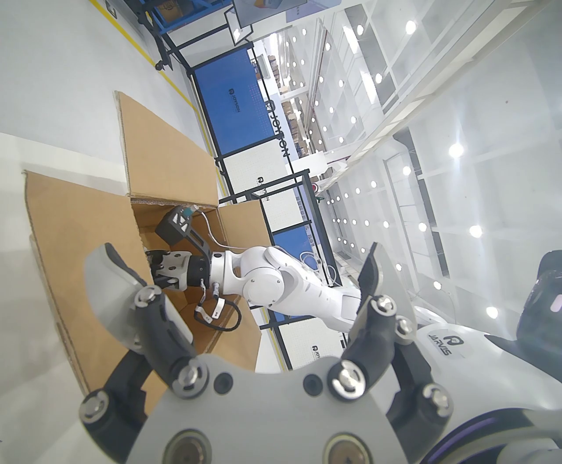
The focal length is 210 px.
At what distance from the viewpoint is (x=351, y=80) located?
15.452 ft

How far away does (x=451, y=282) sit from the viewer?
448.7cm

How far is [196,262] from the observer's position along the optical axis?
0.36m

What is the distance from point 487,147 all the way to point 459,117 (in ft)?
2.53

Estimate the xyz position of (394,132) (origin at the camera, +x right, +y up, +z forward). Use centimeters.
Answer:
(284.4, 233.1, 459.5)

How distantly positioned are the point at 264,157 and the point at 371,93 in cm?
322.0

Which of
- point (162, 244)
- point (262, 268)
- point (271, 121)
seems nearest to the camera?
point (262, 268)

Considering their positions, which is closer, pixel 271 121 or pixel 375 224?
pixel 271 121

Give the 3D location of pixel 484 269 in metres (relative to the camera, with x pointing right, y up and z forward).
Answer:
(4.188, -0.653, 3.822)

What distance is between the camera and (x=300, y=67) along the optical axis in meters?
5.29

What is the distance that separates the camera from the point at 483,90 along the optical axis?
3.20 meters

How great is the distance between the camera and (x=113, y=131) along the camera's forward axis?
1.39 metres

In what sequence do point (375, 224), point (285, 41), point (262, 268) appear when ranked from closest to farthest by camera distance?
1. point (262, 268)
2. point (285, 41)
3. point (375, 224)

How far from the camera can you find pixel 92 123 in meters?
1.24

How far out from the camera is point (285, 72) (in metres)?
5.27

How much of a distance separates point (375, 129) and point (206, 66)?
12.286 ft

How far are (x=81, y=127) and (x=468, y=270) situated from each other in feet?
20.10

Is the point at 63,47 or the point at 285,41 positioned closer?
the point at 63,47

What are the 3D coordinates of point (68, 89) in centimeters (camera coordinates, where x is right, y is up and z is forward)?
(-116.9, 85.6, 111.4)

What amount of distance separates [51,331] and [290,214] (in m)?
3.17

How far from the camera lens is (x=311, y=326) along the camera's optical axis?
332.5 centimetres

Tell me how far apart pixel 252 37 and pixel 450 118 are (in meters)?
3.86

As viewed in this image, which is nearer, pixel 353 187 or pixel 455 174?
pixel 455 174
